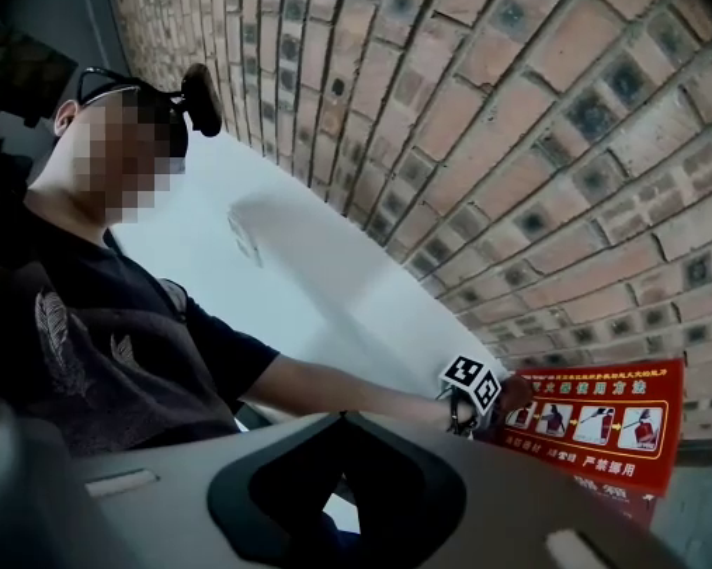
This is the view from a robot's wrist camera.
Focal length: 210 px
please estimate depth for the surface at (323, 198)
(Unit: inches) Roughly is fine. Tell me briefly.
21 inches.
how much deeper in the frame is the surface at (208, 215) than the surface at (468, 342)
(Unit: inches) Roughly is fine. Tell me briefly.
Looks like 4 inches.
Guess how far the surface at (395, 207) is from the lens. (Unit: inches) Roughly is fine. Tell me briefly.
Looks like 16 inches.
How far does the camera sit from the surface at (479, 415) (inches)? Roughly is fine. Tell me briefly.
It's roughly 12 inches from the lens.
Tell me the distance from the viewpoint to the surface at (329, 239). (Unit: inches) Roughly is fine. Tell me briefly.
21 inches.
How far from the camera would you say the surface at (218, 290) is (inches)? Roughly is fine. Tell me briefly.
I'd estimate 22 inches.
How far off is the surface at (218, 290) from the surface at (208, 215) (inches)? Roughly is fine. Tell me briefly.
Just about 10 inches.
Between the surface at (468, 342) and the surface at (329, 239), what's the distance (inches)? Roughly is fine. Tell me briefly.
It's about 18 inches.
